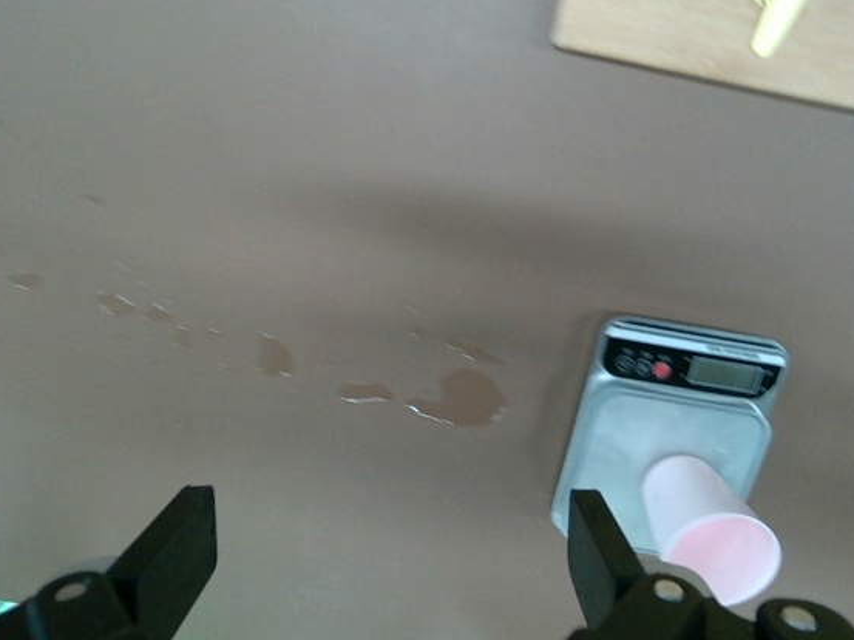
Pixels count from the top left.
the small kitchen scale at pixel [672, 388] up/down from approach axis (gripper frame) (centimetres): 5.2 down
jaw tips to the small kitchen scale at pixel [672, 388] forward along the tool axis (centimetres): 29.6
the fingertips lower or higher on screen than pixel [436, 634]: higher
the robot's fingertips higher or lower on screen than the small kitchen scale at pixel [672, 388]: lower
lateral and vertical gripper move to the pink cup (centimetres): 19.6 to the right, then 13.2 down
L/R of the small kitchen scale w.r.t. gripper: right
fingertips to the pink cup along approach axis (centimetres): 22.7
